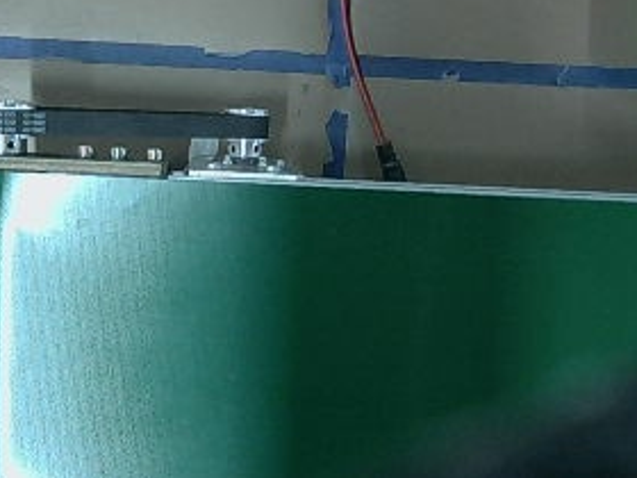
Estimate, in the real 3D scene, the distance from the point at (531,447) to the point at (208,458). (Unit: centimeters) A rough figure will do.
Estimated: 32 cm.
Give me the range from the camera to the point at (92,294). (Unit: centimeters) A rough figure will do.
Estimated at 43 cm.
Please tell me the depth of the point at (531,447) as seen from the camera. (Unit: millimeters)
Roughly 141 mm from the viewpoint.
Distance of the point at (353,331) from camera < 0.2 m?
No
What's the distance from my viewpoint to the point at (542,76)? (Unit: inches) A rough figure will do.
The camera is 20 in from the point at (542,76).
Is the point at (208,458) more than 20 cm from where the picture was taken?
Yes
